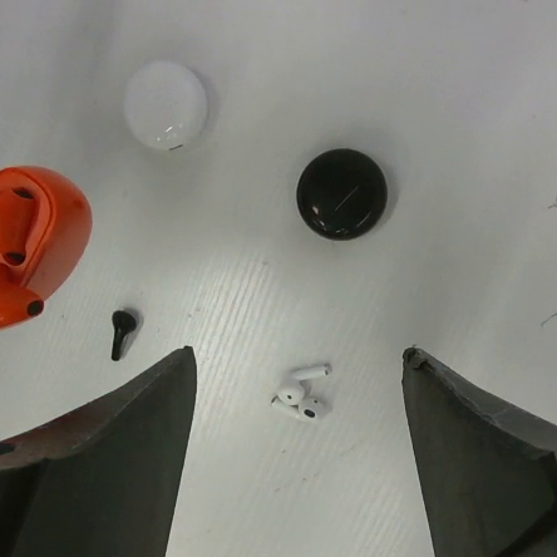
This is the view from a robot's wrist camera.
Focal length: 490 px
**Pushing the white disc at (166, 106) rightward: does that bring it nearer the image centre? Format: JSON**
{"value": "yes"}

**Would a person facing the camera see the black disc at (343, 193) to the left of the white disc at (166, 106)? Format: JSON**
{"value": "yes"}

